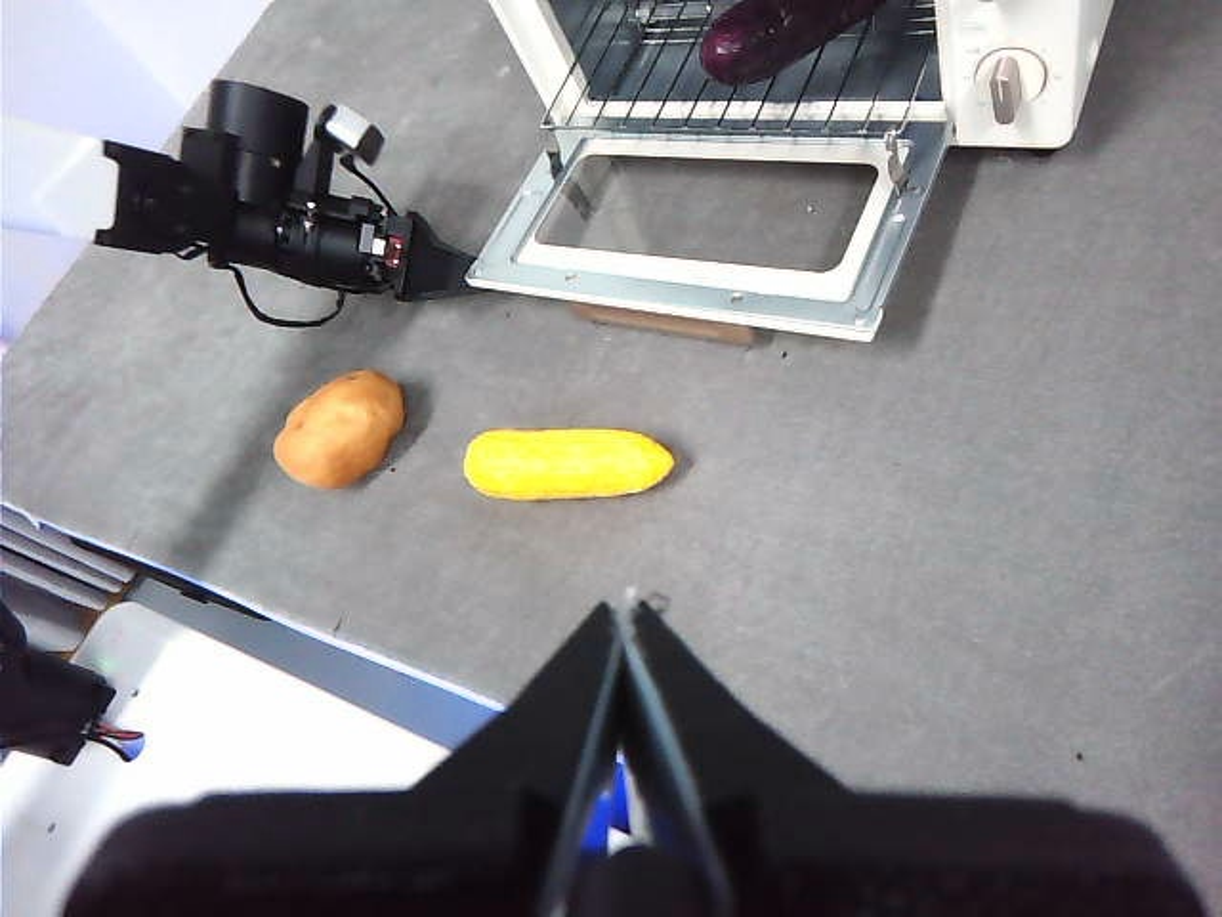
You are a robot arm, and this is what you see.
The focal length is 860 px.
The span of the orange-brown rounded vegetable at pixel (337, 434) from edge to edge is 2.5 in.
